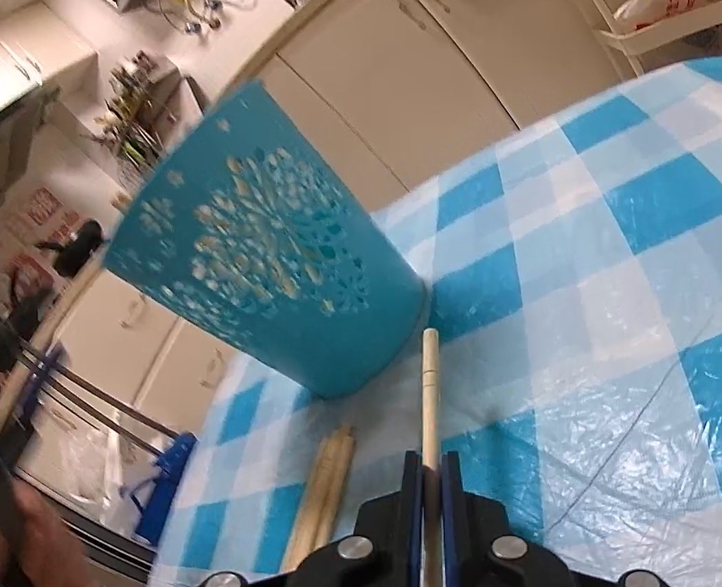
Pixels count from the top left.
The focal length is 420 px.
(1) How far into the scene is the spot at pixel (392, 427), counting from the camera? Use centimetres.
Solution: 20 centimetres.
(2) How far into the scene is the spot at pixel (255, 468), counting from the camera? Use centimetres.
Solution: 27 centimetres.
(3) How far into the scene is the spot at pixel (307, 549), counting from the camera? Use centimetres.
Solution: 17 centimetres.
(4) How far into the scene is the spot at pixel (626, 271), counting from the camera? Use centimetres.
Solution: 15 centimetres.
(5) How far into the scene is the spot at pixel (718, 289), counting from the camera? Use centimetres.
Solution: 11 centimetres.
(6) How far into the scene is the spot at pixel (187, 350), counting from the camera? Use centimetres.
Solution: 134 centimetres.
